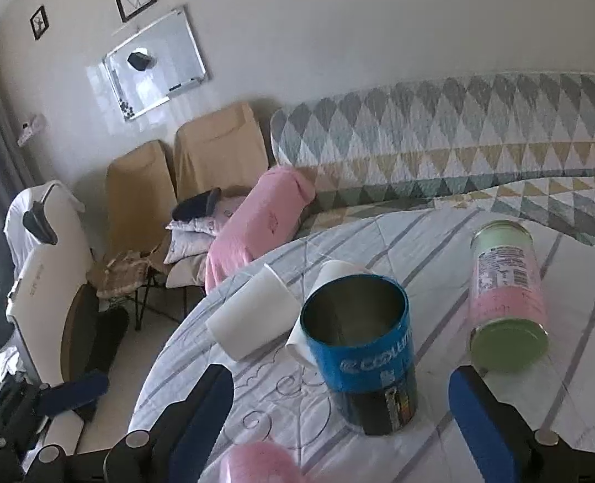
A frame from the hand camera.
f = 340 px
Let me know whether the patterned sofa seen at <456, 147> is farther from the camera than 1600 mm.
no
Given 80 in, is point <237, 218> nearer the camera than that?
yes
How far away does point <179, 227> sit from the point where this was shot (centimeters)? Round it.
about 142 cm
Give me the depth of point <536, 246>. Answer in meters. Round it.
about 0.32 m
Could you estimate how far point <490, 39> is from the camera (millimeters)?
about 1076 mm
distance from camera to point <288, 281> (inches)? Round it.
about 17 in
